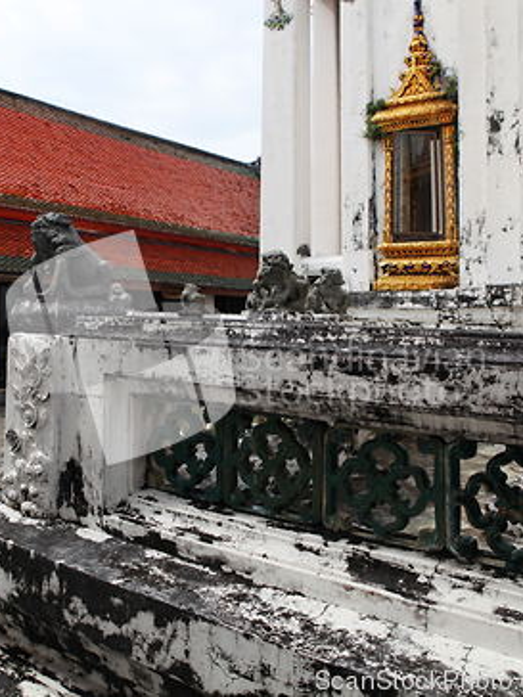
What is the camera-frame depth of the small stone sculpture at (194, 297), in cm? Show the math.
Opposite edges: (192, 283), (192, 315)
Actual size across the line of sight: about 34.1 cm
Size in the image = 315 - 283 = 32 px
Focal length: about 590 px
Distance = focal length * actual size / size in the image = 590 * 34.1 / 32 = 628.7 cm
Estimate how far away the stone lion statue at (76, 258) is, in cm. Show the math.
Opposite edges: (64, 214), (64, 301)
Actual size across the line of sight: about 28.8 cm
Size in the image = 301 - 214 = 87 px
Distance = focal length * actual size / size in the image = 590 * 28.8 / 87 = 195.3 cm
